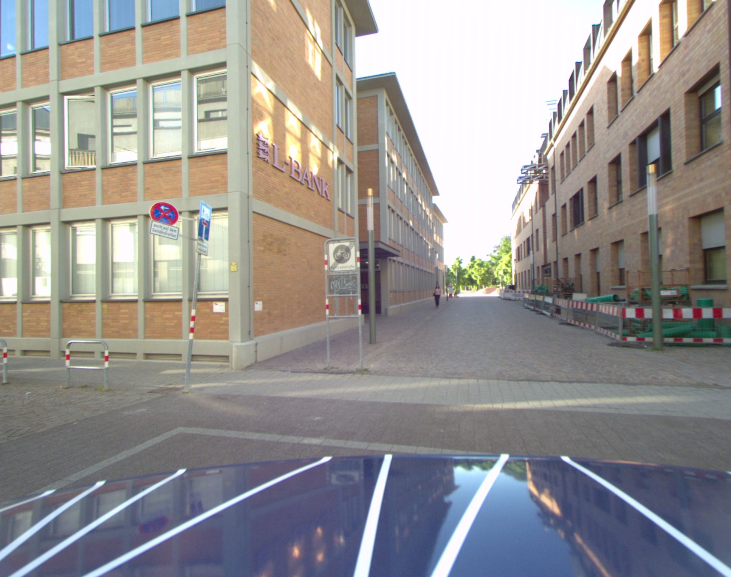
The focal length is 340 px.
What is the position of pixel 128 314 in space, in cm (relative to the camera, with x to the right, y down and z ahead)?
(-545, 60, 842)

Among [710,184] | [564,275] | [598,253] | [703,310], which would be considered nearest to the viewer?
[703,310]

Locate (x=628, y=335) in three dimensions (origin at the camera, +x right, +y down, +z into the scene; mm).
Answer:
(7915, 1420, 9790)

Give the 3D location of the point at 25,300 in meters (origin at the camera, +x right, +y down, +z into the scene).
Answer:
(-8.71, 0.31, 9.53)

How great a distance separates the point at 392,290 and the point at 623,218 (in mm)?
12211

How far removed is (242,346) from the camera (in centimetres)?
752

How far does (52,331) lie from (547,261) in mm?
32260

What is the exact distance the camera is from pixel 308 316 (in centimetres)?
1063

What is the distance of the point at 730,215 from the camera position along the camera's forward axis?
7912mm

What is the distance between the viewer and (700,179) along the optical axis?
897 centimetres

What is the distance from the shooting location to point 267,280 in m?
8.63

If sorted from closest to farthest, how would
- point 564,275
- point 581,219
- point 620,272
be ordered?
point 620,272, point 581,219, point 564,275

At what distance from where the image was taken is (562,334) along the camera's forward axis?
11.5 metres

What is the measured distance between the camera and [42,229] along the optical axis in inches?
366

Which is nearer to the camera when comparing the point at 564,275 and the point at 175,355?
the point at 175,355

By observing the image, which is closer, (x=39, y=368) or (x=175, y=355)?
(x=175, y=355)

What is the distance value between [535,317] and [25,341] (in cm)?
1930

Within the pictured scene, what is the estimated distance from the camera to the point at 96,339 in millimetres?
8676

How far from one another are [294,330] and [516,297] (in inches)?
1199

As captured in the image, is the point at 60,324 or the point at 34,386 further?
the point at 60,324

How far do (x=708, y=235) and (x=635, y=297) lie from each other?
2.82 meters

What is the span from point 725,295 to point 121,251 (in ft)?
49.5

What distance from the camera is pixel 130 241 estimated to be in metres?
8.59
